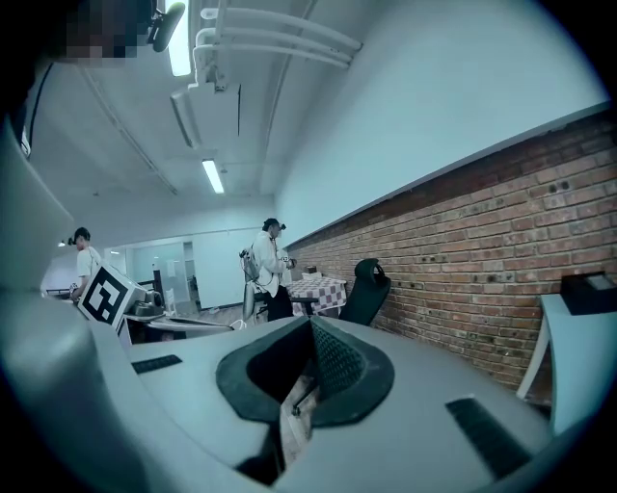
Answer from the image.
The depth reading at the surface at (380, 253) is 1.14 metres.
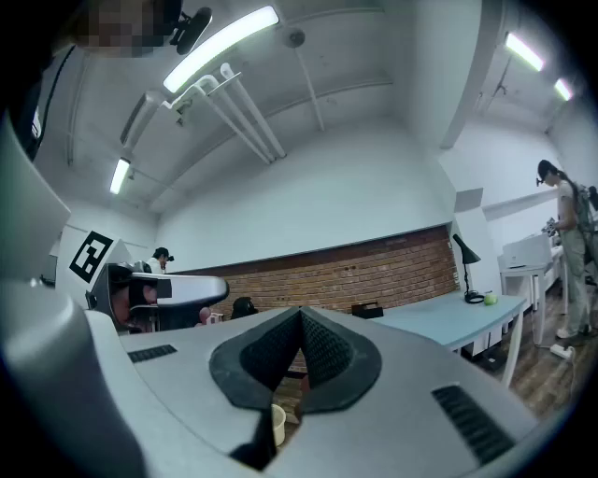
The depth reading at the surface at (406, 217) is 1.14 metres.
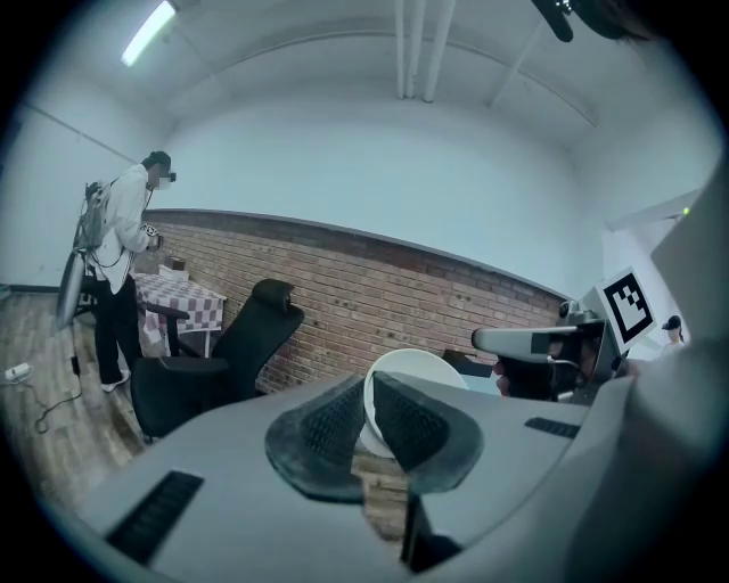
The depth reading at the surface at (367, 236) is 1.05 metres.
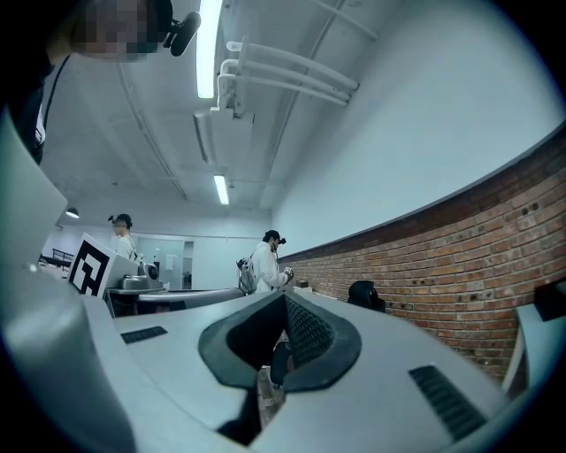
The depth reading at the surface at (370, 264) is 1.06 metres.
